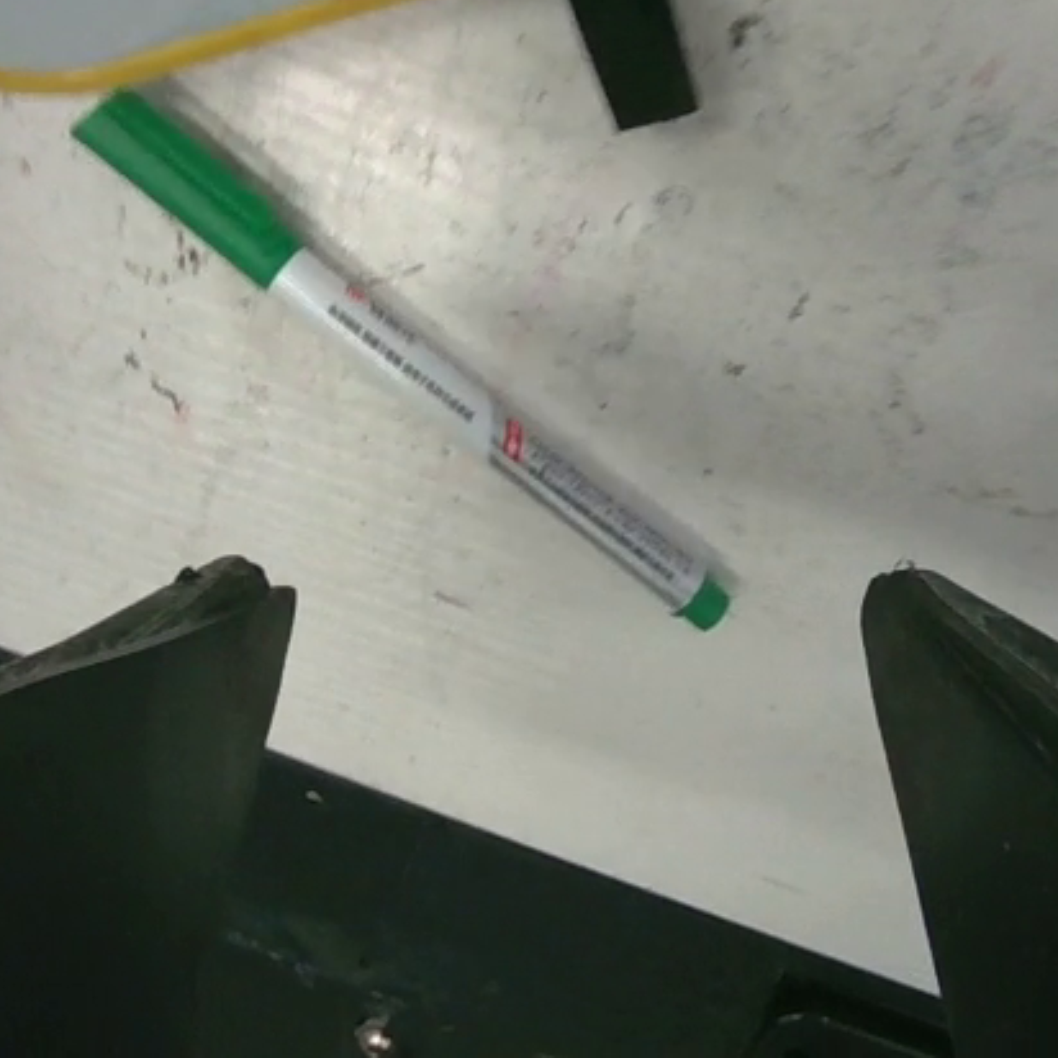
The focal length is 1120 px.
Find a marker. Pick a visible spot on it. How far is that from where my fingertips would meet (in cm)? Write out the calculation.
Where the fingertips would meet: pixel (569, 577), depth ≈ 14.9 cm
Marker: pixel (142, 145), depth ≈ 18.7 cm
Ahead = object depth - fingertip depth = 18.7 - 14.9 = 3.8 cm
Right of the fingertips ≈ -7.3 cm
Down from the fingertips ≈ -6.8 cm
Straight-line distance = √(ahead² + right² + down²) = √(3.8² + (-7.3)² + (-6.8)²) = 10.7 cm
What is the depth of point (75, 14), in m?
0.150
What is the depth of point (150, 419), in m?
0.216
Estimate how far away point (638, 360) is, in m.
0.197
